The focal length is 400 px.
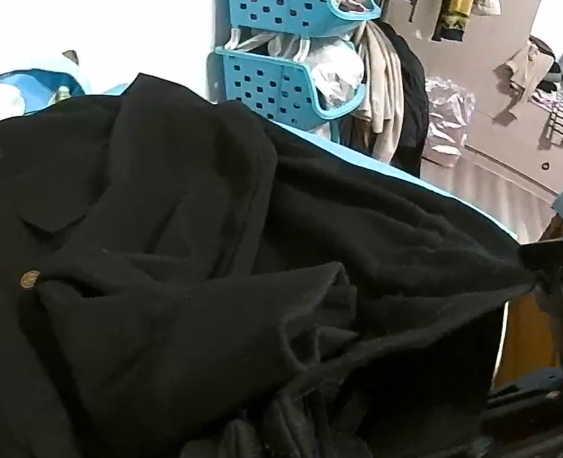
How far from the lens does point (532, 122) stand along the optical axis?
173.8cm

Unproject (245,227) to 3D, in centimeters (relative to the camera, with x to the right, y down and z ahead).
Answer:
(-2.0, -0.1, 22.5)

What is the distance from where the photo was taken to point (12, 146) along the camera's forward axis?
26.3 centimetres

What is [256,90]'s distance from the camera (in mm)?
794

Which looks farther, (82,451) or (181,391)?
(82,451)

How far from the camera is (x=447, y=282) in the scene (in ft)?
0.550

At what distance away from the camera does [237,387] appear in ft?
0.333

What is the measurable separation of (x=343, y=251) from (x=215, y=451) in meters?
0.137

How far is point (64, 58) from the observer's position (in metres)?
0.434

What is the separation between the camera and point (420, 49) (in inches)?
70.25

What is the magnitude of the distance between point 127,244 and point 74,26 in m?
0.418

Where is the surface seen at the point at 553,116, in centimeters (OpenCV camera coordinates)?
(138.8, -65.6, 166.7)

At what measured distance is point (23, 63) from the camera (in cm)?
38.6

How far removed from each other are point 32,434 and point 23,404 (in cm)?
1.6

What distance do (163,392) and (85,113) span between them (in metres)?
0.277

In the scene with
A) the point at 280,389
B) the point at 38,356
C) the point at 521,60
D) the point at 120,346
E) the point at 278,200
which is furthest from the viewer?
the point at 521,60

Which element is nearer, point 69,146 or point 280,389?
point 280,389

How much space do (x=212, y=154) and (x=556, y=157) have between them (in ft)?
7.153

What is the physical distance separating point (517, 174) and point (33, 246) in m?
2.284

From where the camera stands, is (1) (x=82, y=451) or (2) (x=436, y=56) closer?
(1) (x=82, y=451)

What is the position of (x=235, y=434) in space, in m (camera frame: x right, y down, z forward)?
(-0.011, 0.051, 0.090)

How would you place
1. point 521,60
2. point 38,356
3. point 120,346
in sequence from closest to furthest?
point 120,346, point 38,356, point 521,60

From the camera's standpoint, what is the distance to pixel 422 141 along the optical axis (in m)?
1.162
